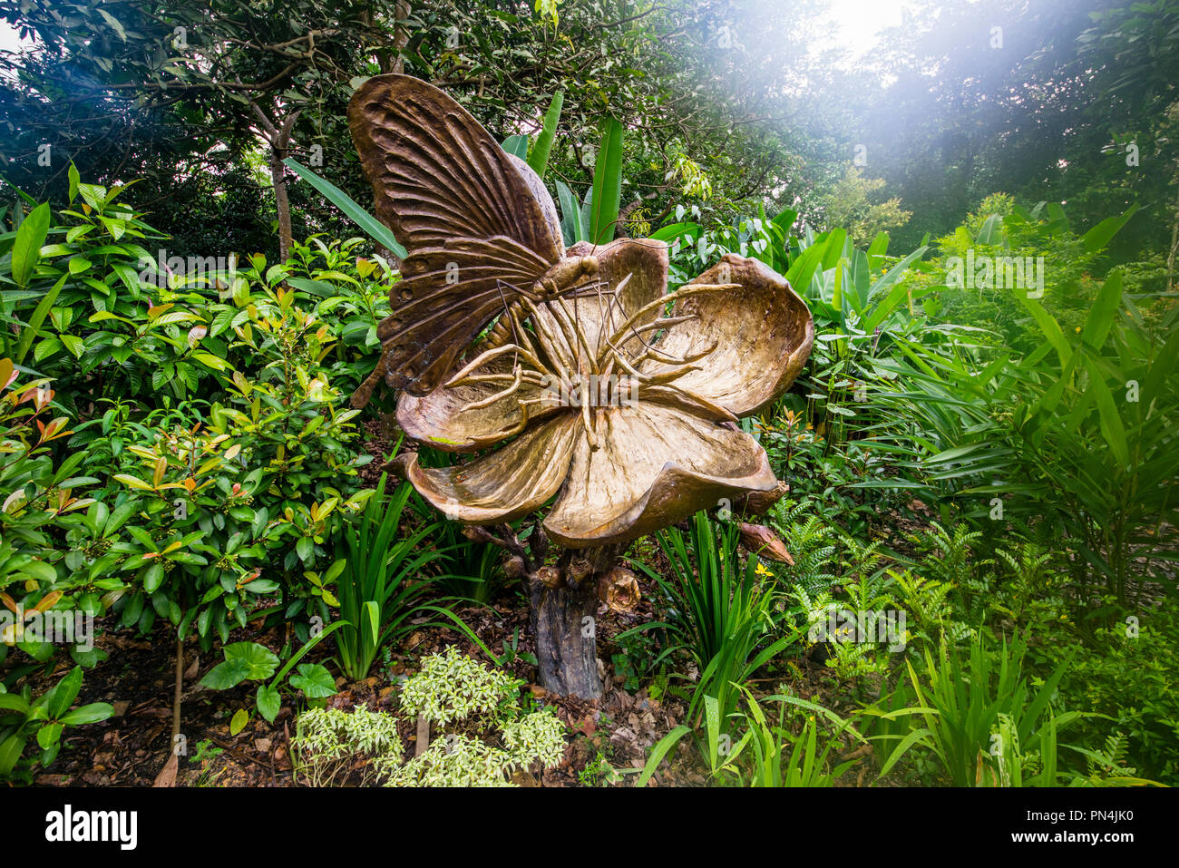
Let me know the depth of the dark tree trunk at (570, 619). In feet, please. A rough figure will do. 5
Can you tell how far the flower petal at (651, 475) is from the camera (feet)? A rough figure will do. 4
From where this photo was taken, how far away is the green leaf at (608, 184) (feet)? A rough figure will do. 7
Find the distance between the flower sculpture at (560, 364) and the camera. In feet, please. A rough figure will do. 5
How far away does the butterfly sculpture at (452, 229) sit from the point where this was shot (feet)? A rough figure will do. 4
